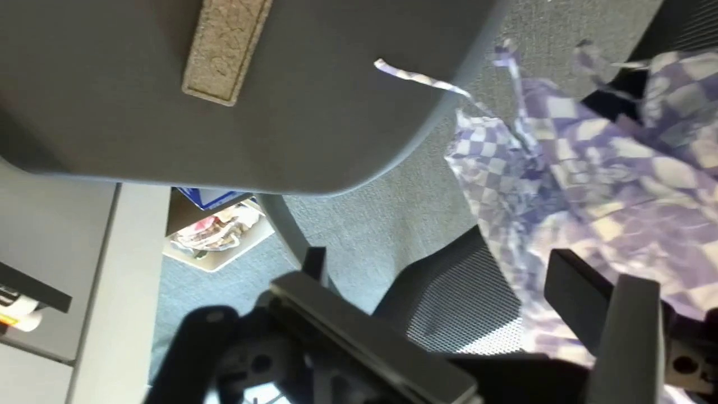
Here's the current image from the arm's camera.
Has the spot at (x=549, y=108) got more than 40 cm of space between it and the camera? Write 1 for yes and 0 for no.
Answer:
0
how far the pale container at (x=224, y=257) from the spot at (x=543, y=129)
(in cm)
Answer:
153.0
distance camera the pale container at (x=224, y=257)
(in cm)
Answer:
159.1
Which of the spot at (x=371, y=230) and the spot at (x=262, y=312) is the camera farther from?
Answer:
spot at (x=371, y=230)
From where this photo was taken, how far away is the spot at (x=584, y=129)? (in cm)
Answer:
21.3
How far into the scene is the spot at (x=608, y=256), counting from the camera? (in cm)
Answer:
19.1
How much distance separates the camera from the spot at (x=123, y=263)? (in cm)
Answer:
56.5
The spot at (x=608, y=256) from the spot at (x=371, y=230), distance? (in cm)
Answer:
164.5
